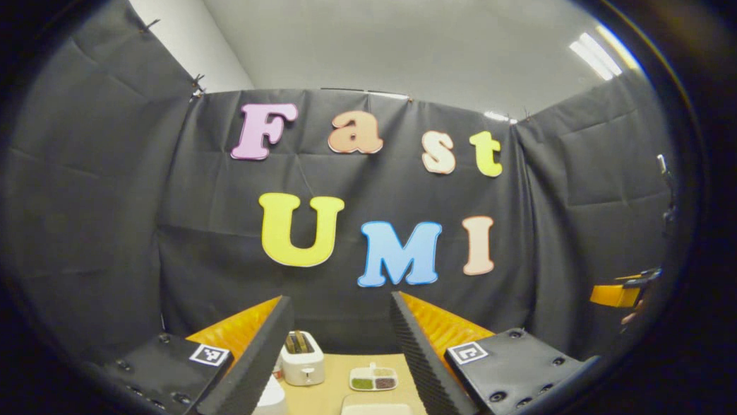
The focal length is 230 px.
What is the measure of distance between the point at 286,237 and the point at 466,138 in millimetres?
912

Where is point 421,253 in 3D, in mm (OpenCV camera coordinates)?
(200, 193, 803)

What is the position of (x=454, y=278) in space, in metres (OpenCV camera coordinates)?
(0.342, 0.318, 0.798)

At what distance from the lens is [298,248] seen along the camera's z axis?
2.535 feet

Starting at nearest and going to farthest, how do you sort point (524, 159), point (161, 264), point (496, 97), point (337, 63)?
point (161, 264) → point (524, 159) → point (337, 63) → point (496, 97)

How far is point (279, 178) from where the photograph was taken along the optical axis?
0.813 m

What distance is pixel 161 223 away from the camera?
66.8 centimetres

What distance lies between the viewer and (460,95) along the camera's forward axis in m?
2.345

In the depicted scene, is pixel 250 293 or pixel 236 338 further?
pixel 250 293

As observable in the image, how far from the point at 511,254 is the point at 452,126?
0.717 m

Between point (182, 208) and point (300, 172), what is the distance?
1.838 ft

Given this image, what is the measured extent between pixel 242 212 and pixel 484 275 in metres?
1.020

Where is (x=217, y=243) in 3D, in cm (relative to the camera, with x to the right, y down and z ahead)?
(-58.5, 17.2, 72.4)

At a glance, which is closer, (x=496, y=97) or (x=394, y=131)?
(x=394, y=131)

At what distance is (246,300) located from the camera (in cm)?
70.5

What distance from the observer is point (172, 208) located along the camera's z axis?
69.9 cm

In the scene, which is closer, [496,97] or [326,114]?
[326,114]

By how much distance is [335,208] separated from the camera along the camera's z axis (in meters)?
0.813

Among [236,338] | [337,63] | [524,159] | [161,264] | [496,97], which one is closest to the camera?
[236,338]

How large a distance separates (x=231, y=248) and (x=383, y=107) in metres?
0.928

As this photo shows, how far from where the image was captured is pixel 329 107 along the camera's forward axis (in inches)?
34.73

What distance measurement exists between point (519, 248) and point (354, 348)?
0.885 meters

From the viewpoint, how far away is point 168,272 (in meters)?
0.634
